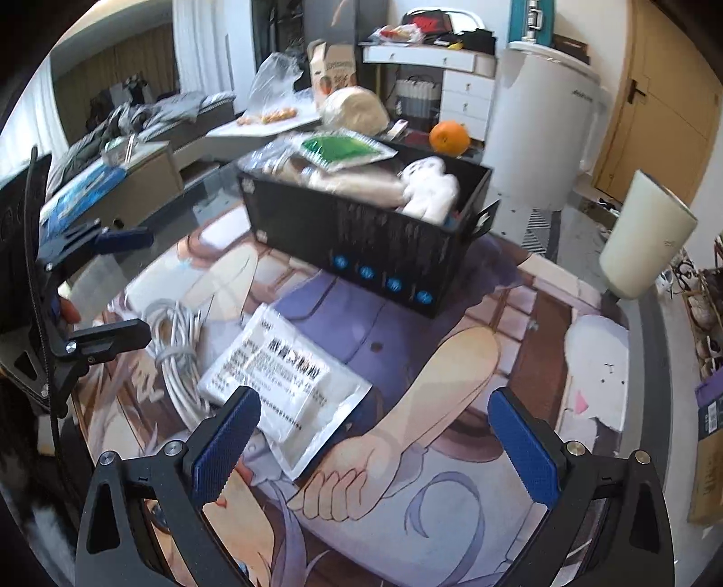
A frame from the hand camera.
closer one (the point at (510, 498), the point at (280, 184)): The point at (510, 498)
the point at (184, 293) z distance from camera: 199 millimeters
the point at (499, 241) / the point at (510, 498) distance: 225 millimeters
Euclidean distance the point at (280, 184) to the point at (473, 541): 246 millimeters
